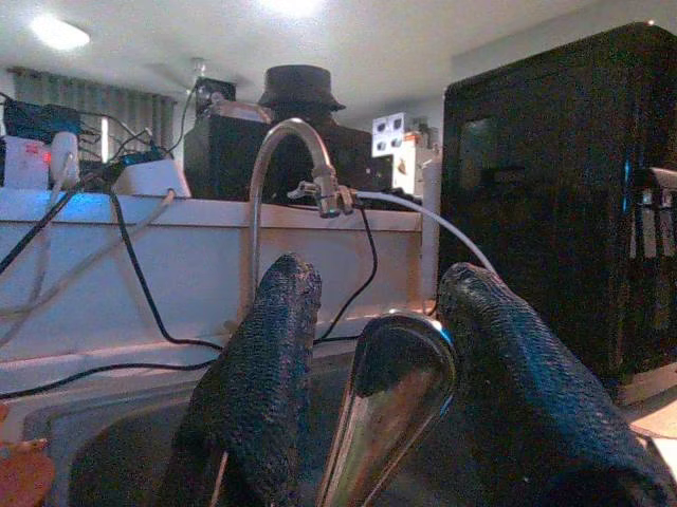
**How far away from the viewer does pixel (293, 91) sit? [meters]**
About 0.769 meters from the camera.

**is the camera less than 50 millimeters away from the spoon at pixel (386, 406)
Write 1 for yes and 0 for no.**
0

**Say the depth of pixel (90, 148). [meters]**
Close to 0.522 meters.

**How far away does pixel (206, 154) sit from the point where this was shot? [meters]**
Approximately 0.680 meters.

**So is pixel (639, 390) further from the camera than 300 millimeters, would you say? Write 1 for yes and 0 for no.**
1

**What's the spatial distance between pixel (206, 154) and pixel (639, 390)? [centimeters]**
approx 67.8 centimeters

